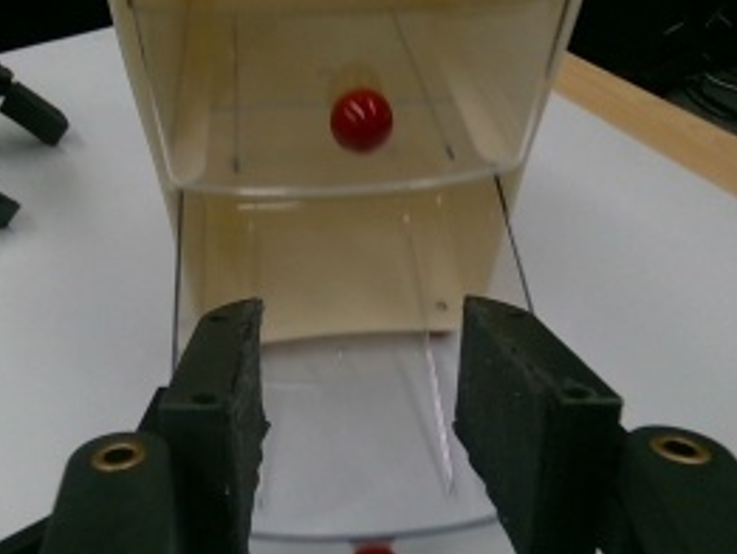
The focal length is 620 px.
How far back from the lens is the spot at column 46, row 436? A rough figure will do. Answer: 24 cm.
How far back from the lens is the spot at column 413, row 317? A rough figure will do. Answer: 29 cm.
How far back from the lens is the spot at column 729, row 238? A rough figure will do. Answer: 36 cm.
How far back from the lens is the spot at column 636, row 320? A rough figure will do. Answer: 31 cm.
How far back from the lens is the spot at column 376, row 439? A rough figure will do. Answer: 26 cm.
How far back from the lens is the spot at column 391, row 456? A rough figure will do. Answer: 25 cm.
